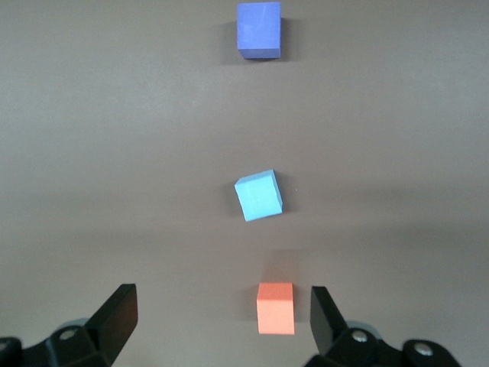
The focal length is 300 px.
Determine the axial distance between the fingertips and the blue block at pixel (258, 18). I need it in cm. Around 27.3 cm forward.
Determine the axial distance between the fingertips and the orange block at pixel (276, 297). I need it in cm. Around 32.4 cm forward.
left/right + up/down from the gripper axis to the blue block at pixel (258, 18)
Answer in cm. Shift 3.0 cm right and 25.9 cm up.
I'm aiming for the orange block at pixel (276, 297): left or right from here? Right, as far as I can tell.
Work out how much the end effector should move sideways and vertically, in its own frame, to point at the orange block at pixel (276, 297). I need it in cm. Move 6.5 cm right and 17.3 cm down.
